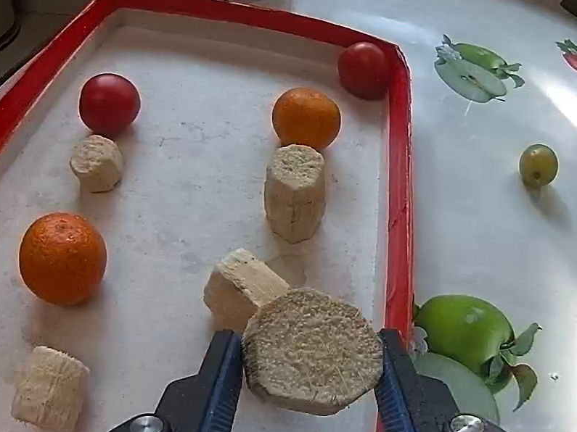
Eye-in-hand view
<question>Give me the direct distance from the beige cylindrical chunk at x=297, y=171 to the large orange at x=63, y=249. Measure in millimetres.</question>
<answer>A straight line from the beige cylindrical chunk at x=297, y=171 to the large orange at x=63, y=249 would be 97 millimetres long.</answer>
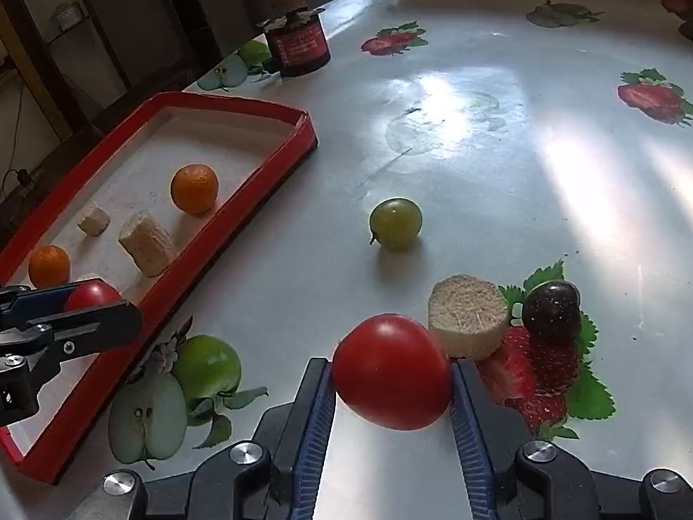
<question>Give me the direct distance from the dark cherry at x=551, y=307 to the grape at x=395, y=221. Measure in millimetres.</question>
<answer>A straight line from the dark cherry at x=551, y=307 to the grape at x=395, y=221 would be 91 millimetres long.</answer>
